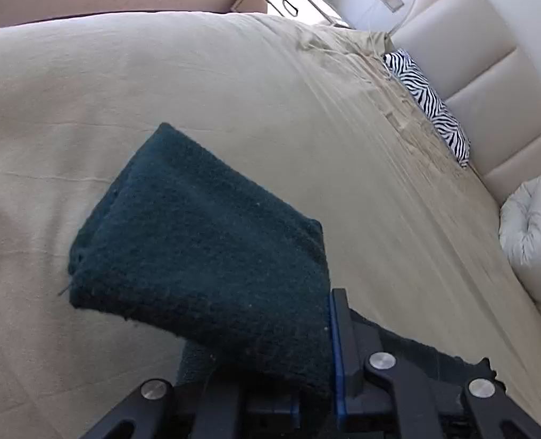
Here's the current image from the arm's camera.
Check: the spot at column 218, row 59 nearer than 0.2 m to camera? nope
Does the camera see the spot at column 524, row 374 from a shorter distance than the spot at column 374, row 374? nope
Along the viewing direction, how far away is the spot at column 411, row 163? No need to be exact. 0.65 m
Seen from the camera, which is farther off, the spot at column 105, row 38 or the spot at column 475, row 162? the spot at column 475, row 162
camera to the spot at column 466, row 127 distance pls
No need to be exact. 1.42 m
